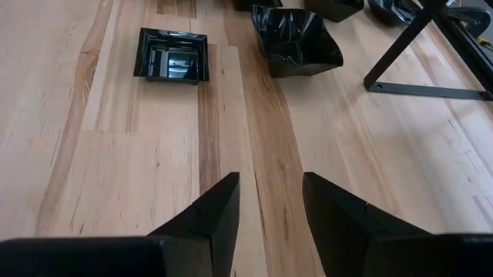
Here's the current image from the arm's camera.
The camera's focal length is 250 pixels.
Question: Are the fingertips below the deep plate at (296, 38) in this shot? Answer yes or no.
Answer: Yes.

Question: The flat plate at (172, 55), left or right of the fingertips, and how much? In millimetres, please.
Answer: 85 left

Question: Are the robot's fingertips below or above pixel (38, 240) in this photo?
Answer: Above.

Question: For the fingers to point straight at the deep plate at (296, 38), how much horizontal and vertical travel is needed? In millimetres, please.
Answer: 41 right, 62 up

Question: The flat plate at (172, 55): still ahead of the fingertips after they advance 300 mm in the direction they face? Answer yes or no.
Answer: No.

